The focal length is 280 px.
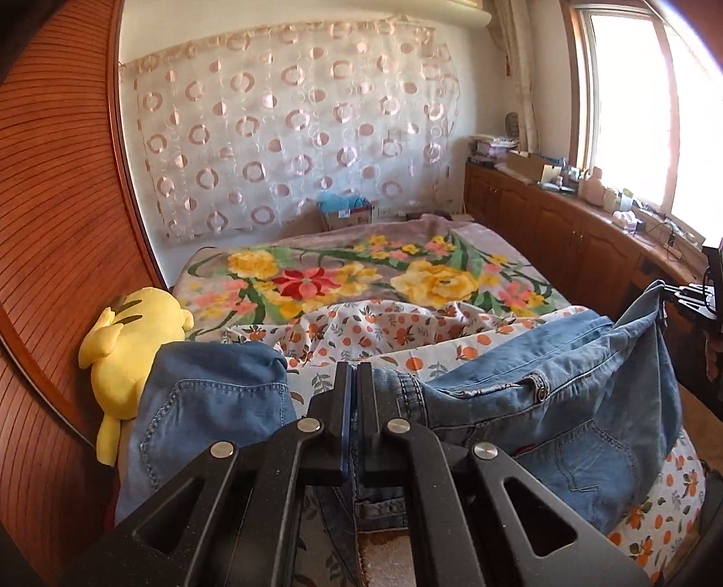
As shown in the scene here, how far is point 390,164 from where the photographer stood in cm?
171.1

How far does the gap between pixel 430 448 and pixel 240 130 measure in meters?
1.843

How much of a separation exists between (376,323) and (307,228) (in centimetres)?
133.9

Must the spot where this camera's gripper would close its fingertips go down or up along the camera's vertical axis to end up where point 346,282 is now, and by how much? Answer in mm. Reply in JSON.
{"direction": "up", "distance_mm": 106}

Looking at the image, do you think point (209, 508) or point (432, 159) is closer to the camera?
point (209, 508)

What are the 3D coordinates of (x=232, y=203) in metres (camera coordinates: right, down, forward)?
(-0.803, -0.657, 1.617)

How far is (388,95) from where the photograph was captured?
1421 millimetres

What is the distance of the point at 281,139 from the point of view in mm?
1465

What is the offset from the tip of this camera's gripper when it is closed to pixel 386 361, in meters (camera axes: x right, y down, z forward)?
(0.036, 0.031, 0.191)

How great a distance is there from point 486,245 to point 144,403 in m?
1.264

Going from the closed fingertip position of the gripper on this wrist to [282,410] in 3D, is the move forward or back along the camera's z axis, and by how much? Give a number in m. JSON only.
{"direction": "forward", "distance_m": 0.102}

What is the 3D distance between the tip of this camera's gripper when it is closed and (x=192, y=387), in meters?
0.179

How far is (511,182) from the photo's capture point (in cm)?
144.1

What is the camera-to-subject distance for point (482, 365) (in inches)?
9.84

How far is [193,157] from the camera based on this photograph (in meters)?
1.362

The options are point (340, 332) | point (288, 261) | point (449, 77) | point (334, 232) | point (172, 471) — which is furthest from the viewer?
point (449, 77)

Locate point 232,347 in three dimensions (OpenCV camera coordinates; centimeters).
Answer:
(-12.1, 4.2, 25.4)

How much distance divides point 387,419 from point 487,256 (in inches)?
44.31

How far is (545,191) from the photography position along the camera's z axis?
121.1 centimetres

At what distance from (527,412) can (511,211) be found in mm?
1775

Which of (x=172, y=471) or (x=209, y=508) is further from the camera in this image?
(x=172, y=471)

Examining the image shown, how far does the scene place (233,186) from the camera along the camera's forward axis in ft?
5.095

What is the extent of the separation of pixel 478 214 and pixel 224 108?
1890mm

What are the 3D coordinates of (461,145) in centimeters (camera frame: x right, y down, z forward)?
(77.5, -116.9, 170.7)

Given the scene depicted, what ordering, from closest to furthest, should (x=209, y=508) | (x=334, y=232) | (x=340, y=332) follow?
(x=209, y=508)
(x=340, y=332)
(x=334, y=232)

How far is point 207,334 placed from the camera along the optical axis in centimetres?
67.2

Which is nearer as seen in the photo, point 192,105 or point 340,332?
point 340,332
